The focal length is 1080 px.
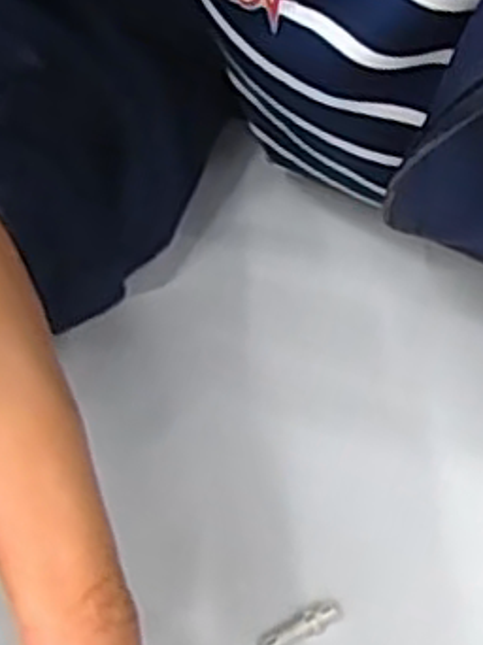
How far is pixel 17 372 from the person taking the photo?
6.97 inches

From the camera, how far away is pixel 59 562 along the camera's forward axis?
6.65 inches

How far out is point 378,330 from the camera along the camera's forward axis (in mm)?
309

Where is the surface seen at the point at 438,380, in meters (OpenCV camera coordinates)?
(0.054, 0.016, 0.292)

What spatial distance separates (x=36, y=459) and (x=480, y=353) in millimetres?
161

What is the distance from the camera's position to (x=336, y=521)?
0.264 metres

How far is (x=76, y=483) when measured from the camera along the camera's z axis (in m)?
0.174

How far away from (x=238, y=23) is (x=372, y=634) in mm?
146

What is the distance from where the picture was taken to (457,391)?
289mm

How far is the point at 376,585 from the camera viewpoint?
9.89 inches

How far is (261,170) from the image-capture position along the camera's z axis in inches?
14.51

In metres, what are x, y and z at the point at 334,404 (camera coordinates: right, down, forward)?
(0.025, 0.022, 0.290)

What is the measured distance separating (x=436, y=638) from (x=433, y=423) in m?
0.062

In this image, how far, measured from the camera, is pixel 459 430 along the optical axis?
0.919 ft

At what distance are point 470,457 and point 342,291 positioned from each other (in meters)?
0.074

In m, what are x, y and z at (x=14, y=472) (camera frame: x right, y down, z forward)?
(-0.036, 0.024, 0.171)

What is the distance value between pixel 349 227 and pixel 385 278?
30 millimetres

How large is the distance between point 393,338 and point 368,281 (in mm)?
26
